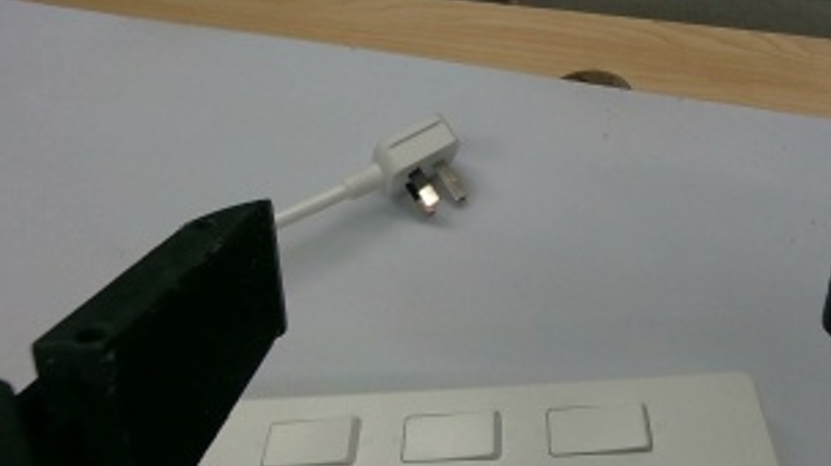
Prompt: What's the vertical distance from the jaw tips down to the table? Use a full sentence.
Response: The tool tip's height over the table is 119 millimetres.

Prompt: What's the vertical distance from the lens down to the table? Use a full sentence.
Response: The camera is 207 millimetres above the table.

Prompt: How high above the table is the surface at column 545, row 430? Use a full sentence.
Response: Relative to the table, the height of the surface at column 545, row 430 is 25 millimetres.

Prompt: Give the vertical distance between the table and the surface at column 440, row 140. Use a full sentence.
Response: Relative to the table, the height of the surface at column 440, row 140 is 31 millimetres.

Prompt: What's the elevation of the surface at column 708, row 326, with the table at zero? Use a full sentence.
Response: Relative to the table, the height of the surface at column 708, row 326 is 0 millimetres.

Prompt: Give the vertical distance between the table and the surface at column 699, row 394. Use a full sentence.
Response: Measured up from the table, the surface at column 699, row 394 is at 24 millimetres.

